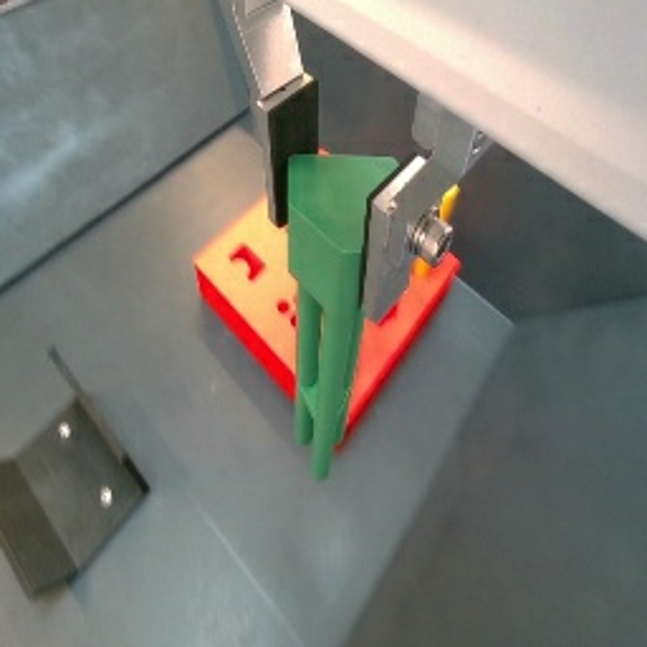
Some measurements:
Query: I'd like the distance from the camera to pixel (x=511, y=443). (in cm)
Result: 38.0 centimeters.
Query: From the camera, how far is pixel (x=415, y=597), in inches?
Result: 13.0 inches.
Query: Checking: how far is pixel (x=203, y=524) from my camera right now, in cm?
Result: 38.2 centimeters.
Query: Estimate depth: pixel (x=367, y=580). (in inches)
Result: 14.5 inches.
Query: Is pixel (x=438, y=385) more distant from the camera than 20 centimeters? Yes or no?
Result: Yes.
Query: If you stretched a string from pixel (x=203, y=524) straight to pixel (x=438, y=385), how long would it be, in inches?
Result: 11.1 inches.
